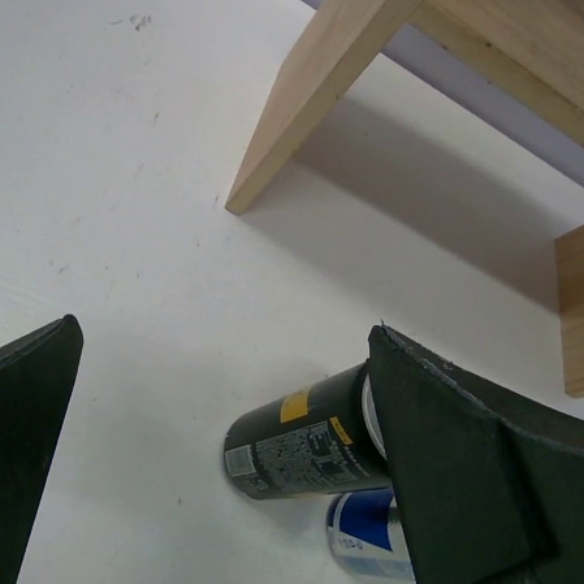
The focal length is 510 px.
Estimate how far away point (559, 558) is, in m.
0.063
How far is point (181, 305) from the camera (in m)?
0.362
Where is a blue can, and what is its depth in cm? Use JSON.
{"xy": [367, 539], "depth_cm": 29.9}
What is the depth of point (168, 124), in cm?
42.2
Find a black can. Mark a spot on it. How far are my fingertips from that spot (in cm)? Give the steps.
Where the fingertips would meet: at (222, 335), depth: about 14.9 cm
Black can: at (312, 441), depth: about 24.0 cm
Forward = object depth - fingertip depth = 24.0 - 14.9 = 9.1 cm
Right of the fingertips: about 3.9 cm
Down from the fingertips: about 6.1 cm
Straight-line distance = sqrt(forward^2 + right^2 + down^2) = sqrt(9.1^2 + 3.9^2 + 6.1^2) = 11.6 cm
